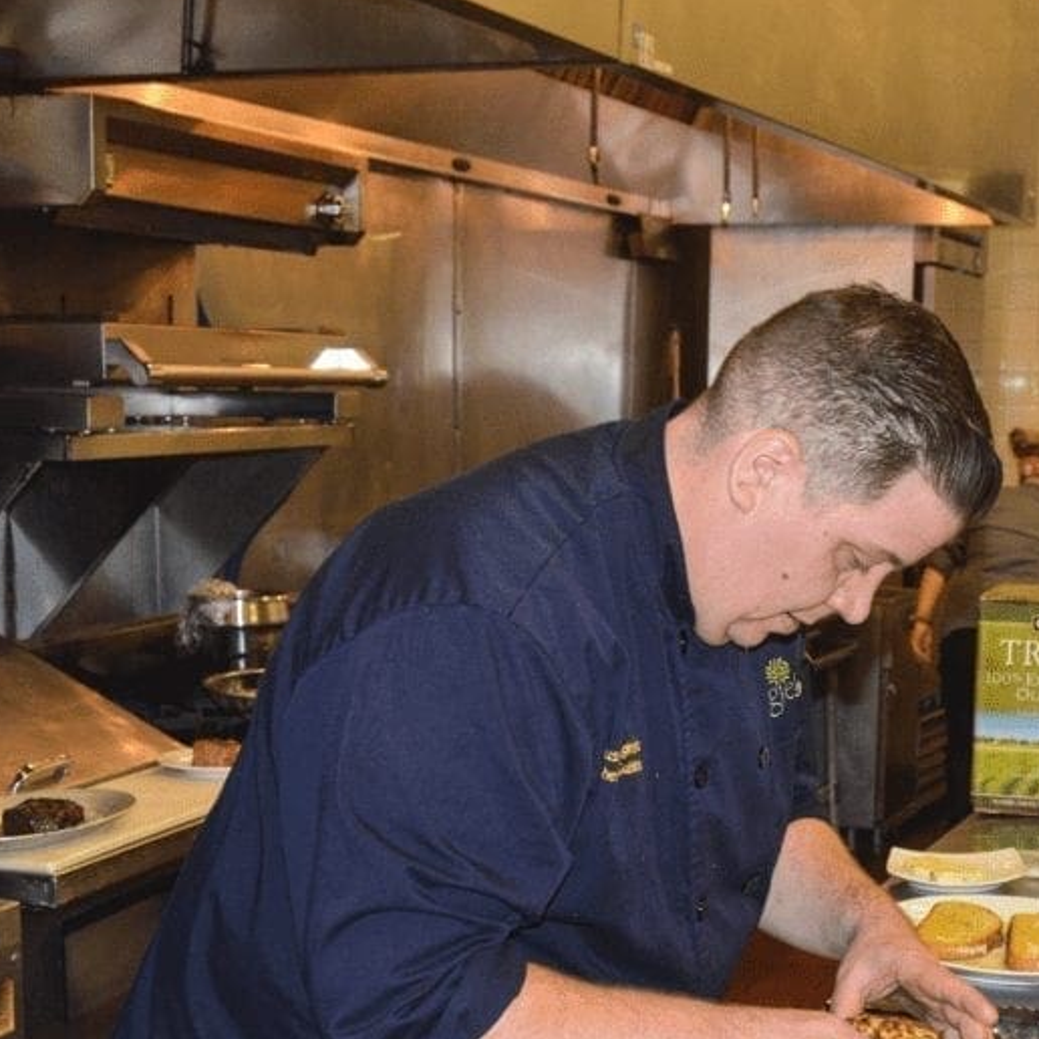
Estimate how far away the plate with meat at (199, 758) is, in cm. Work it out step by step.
Endpoints: (159, 760), (236, 760)
Physical size ≈ 14.4 cm
Size in pixels = 236 − 159 = 77 px
Focal length ≈ 2090 px
Depth = focal length × physical size / size in pixels = 2090 × 14.4 / 77 = 390.9 cm
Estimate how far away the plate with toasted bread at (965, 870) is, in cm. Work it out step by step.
Endpoints: (886, 868), (1028, 870)
Physical size ≈ 19.5 cm
Size in pixels = √((1028 − 886)² + (870 − 868)²) = 142 px
Depth = focal length × physical size / size in pixels = 2090 × 19.5 / 142 = 287.0 cm
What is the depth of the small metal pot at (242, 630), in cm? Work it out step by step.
Endpoints: (177, 623), (286, 623)
Physical size ≈ 24.0 cm
Size in pixels = 286 − 177 = 109 px
Depth = focal length × physical size / size in pixels = 2090 × 24.0 / 109 = 460.2 cm
